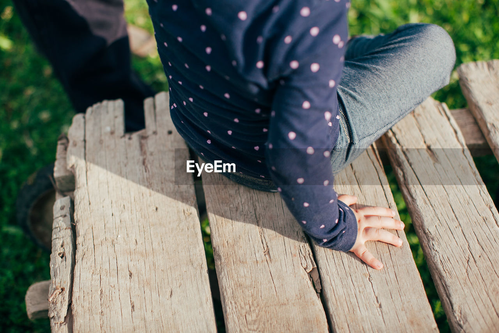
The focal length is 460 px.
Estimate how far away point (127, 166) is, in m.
0.804
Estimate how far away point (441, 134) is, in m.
0.822
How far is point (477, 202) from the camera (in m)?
0.739
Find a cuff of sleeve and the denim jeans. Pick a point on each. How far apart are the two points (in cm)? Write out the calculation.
Cuff of sleeve: at (349, 229), depth ≈ 67.8 cm
Denim jeans: at (381, 87), depth ≈ 71.7 cm
Gap across the image ≈ 22.1 cm
Depth gap = 71.7 - 67.8 = 3.9 cm
Straight-line distance = √(gap across the image² + depth gap²) = √(22.1² + 3.9²) = 22.4 cm
